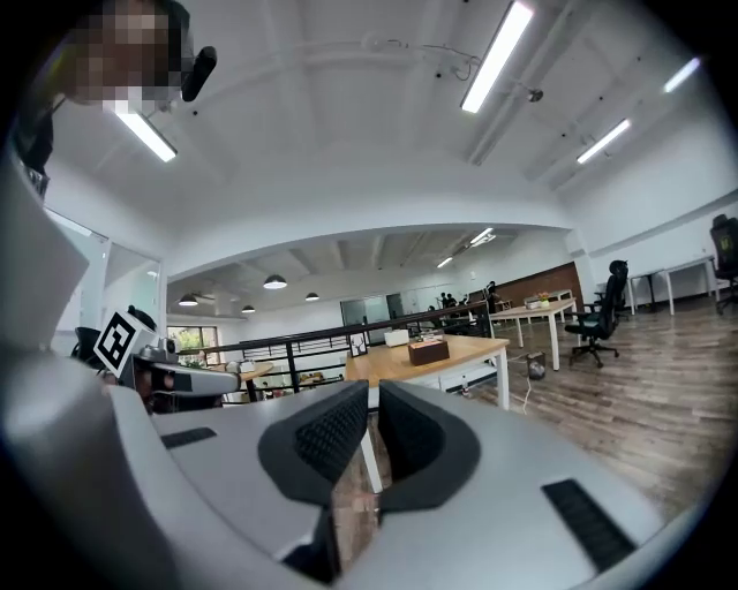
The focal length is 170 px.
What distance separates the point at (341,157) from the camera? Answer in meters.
2.25 metres.
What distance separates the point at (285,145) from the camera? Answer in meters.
2.00 metres.
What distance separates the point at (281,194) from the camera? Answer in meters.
2.14 metres.
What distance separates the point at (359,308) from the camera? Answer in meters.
7.09 metres.
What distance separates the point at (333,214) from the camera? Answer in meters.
2.16 metres.
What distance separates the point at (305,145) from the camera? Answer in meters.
2.12 metres.
